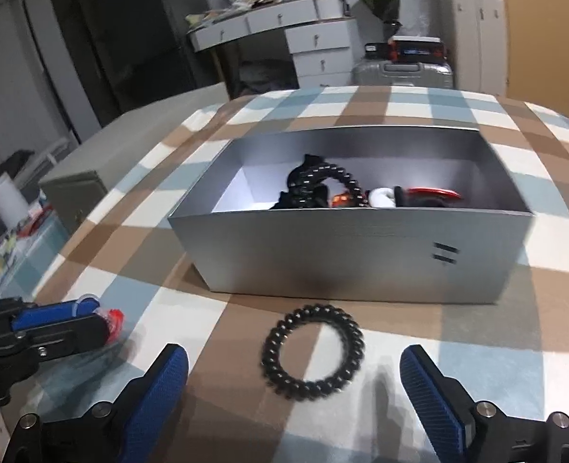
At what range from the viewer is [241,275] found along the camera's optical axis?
0.547 ft

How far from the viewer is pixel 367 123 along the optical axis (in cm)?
34.3

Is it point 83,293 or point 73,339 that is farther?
point 83,293

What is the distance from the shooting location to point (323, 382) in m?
0.120

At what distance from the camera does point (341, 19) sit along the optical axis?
48.85 inches

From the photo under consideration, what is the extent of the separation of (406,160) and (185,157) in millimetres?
310

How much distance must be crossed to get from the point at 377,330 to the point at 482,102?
1.434ft

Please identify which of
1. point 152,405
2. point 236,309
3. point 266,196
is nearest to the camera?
point 152,405

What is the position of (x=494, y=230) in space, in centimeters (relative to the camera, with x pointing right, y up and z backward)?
(8.9, 0.3, -10.3)

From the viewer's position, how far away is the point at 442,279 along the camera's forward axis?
0.423 feet

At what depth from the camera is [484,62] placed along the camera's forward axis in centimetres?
101.6

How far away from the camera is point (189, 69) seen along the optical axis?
5.381 feet

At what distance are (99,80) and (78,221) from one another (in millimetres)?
2230

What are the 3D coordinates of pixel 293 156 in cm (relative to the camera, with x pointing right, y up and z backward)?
(0.6, 5.6, -21.2)

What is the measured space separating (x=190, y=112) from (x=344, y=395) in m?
0.538

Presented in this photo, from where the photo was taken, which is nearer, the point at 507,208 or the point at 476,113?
the point at 507,208

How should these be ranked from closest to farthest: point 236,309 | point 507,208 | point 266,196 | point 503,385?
point 503,385 < point 507,208 < point 236,309 < point 266,196

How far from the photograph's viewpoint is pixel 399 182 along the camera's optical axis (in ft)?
0.664

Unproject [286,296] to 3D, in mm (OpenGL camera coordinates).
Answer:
(1, -38, -171)

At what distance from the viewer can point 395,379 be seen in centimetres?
11.8

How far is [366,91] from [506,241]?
1.439ft

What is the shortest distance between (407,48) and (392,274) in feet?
4.283

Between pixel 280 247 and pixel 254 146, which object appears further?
pixel 254 146
